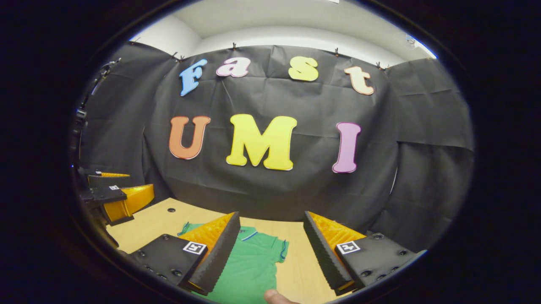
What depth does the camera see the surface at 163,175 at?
From the lens, the surface at 163,175 is about 71.6 cm away.
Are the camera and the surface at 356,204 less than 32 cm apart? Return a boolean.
False
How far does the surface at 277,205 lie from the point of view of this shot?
Along the camera's viewing axis, the surface at 277,205 is 70.7 cm out.
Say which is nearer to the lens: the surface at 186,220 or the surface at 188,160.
Comparing how far the surface at 186,220 and the surface at 188,160 are from the camera, the nearer is the surface at 186,220.
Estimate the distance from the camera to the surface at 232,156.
Seen from the camera, the surface at 232,156 lies at a depth of 70.8 cm.
